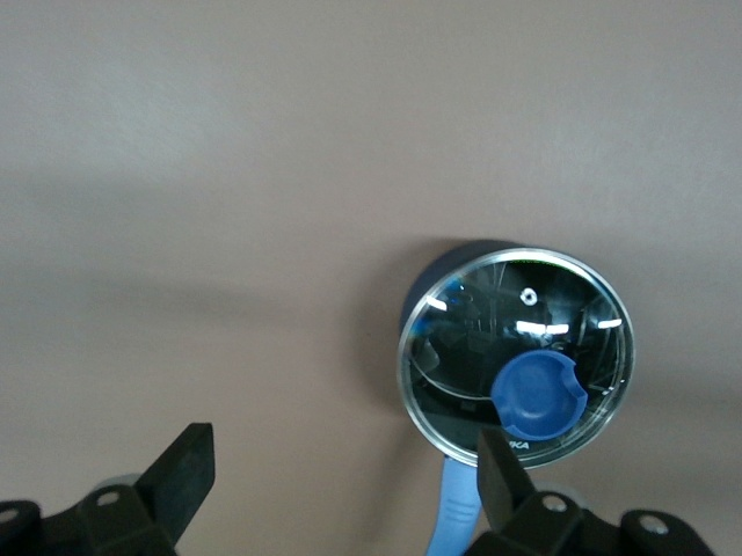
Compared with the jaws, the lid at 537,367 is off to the right.
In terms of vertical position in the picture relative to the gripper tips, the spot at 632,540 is further down.
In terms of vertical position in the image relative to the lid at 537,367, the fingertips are further down.
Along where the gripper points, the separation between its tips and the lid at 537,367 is 12cm.
